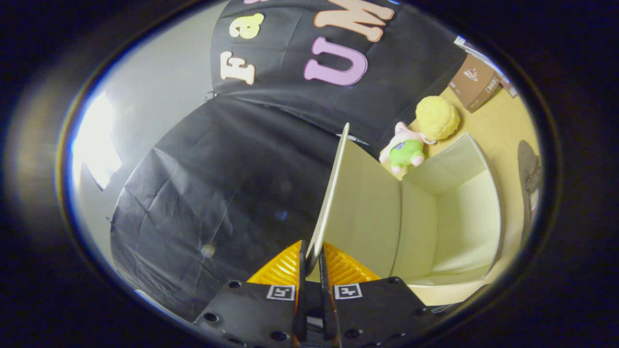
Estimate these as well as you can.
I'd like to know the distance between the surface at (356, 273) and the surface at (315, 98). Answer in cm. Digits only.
97.9
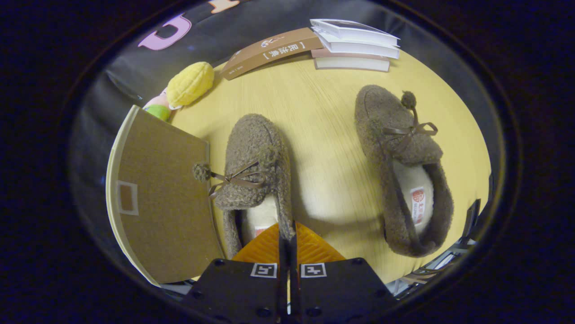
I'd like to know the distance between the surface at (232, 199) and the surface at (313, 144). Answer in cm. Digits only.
13.8
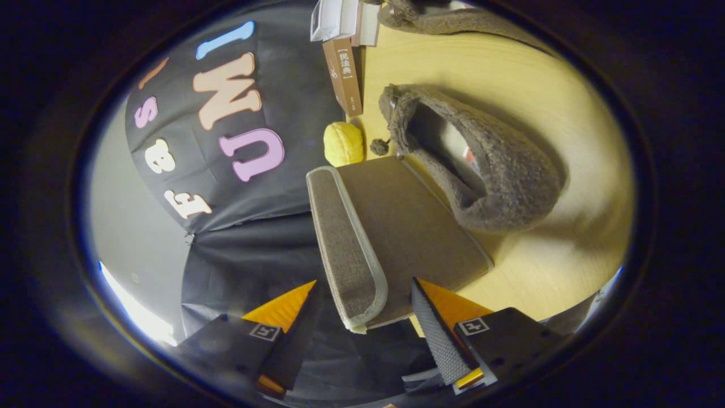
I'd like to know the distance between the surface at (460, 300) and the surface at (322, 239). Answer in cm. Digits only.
14.4
